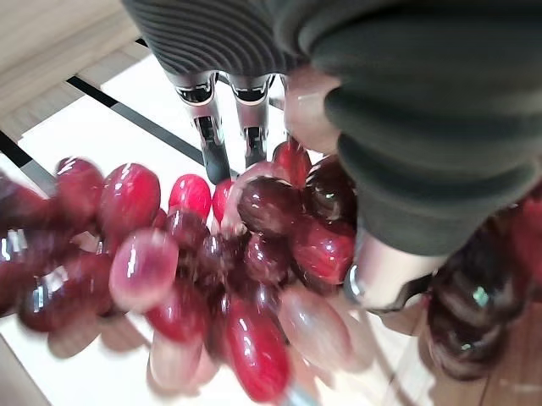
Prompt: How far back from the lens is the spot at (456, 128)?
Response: 4.6 cm

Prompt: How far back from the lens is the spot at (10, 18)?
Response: 18.6 cm

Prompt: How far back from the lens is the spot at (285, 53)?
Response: 6.8 cm

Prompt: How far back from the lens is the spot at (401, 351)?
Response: 11.7 cm

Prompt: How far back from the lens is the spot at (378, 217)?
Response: 6.8 cm

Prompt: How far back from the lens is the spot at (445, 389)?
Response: 10.8 cm

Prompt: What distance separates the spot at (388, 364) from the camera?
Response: 11.5 cm

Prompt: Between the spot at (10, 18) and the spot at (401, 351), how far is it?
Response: 32.9 cm

